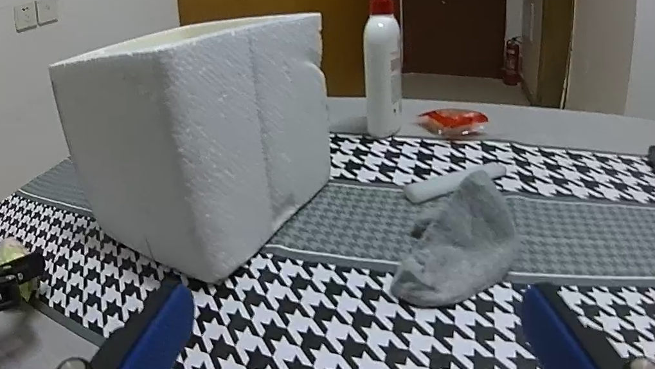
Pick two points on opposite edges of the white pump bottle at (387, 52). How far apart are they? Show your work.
Physical span: about 4.8 cm
Endpoints: (362, 54), (402, 52)
Span in the image = sqrt((402 - 362)^2 + (54 - 52)^2) = 40 px
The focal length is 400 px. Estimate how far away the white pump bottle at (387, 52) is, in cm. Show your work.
Distance from the camera = focal length * physical span / span in the image = 400 * 4.8 / 40 = 48.0 cm
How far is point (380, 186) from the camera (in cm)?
37.7
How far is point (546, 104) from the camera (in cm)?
269.9
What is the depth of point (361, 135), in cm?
49.8
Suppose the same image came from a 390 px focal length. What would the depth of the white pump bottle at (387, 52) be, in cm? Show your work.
Distance from the camera = focal length * physical span / span in the image = 390 * 4.8 / 40 = 46.8 cm
